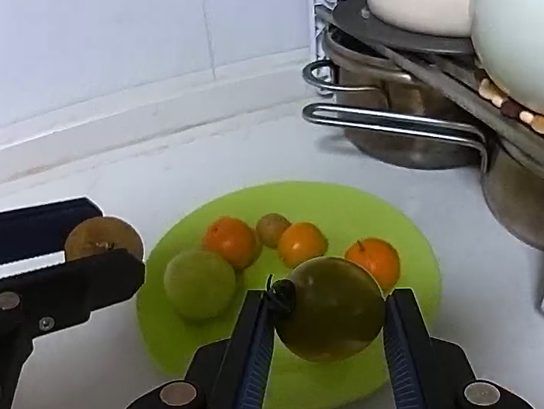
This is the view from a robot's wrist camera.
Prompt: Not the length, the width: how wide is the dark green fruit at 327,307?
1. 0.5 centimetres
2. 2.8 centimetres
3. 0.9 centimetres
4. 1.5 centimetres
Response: 2

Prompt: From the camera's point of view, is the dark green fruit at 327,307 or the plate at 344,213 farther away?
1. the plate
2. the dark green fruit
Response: 1

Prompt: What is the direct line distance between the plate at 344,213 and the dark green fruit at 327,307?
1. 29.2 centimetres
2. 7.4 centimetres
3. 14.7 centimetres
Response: 1

